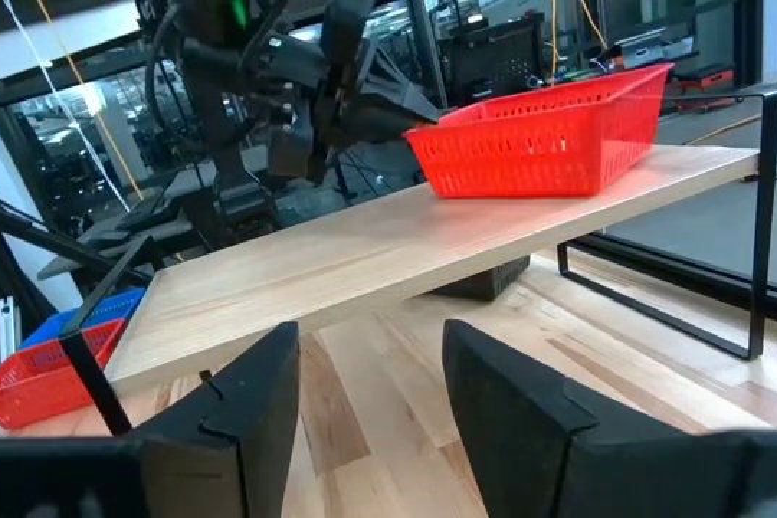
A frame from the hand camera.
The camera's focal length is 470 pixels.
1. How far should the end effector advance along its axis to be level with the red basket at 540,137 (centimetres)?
Looks like 21.1 cm.
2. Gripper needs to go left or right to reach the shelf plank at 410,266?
From what I can see, right.
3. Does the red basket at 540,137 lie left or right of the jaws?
From what I can see, right.
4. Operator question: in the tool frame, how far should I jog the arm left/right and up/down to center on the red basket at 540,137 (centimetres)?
Move the gripper 11.9 cm to the right and 2.5 cm up.
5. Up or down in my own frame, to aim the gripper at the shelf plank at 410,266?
Move down.
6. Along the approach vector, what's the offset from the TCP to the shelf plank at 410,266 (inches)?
That'd be 6.1 in.
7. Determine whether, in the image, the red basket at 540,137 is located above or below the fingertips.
In the image, the red basket at 540,137 is above the fingertips.
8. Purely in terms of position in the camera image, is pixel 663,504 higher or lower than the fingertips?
In the camera image, pixel 663,504 appears lower than the fingertips.
